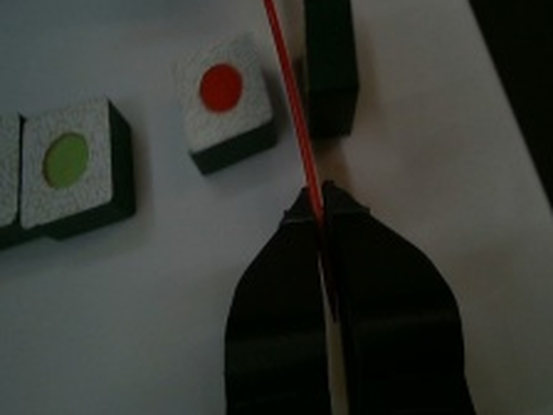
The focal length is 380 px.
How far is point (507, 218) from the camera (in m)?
0.173
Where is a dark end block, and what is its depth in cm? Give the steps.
Position in the image: (332, 85)
Endpoints: (304, 64), (356, 64)
Apparent size = 356 - 304 = 52 px
Real size ~ 2.0 cm
Distance = focal length * real size / apparent size = 380 * 2.0 / 52 = 14.6 cm
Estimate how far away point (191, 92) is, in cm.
16.2
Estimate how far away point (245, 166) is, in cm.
17.8
